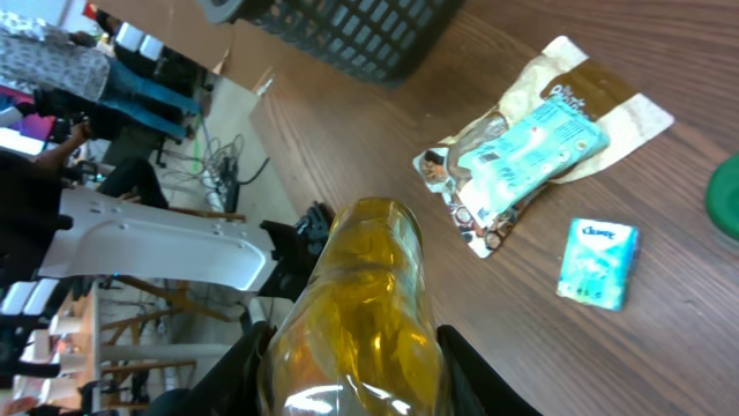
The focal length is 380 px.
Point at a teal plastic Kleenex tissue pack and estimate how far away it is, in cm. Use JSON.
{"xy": [602, 242], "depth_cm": 33.2}
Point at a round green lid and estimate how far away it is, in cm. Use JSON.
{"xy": [722, 194], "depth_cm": 24.2}
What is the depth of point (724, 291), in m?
0.291
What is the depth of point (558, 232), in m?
0.383
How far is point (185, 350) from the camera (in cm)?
188.3
